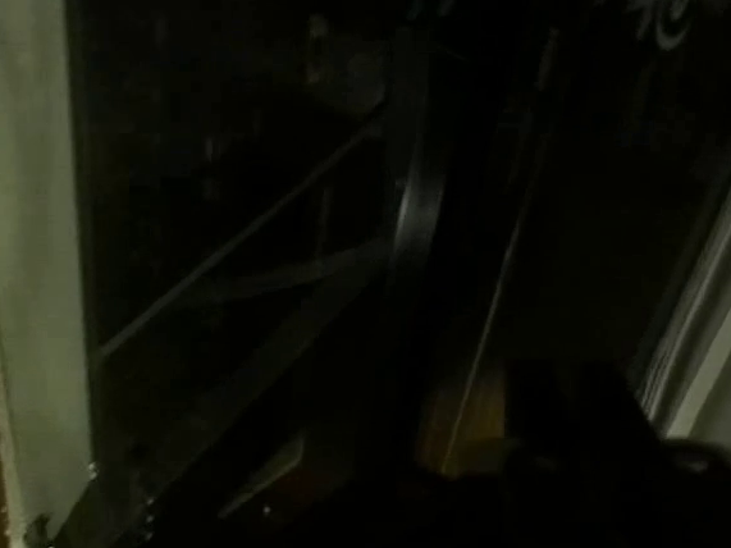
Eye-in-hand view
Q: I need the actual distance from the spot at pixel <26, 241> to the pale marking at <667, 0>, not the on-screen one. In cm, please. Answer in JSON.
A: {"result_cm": 28.6}
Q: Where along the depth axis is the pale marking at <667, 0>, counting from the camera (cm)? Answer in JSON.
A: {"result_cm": 23.1}
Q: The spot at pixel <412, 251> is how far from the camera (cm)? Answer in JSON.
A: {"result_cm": 32.6}
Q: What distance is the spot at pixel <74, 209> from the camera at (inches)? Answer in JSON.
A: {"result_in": 16.4}
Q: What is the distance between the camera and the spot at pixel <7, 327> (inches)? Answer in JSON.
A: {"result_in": 16.7}
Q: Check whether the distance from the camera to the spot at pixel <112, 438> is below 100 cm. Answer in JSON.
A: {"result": true}
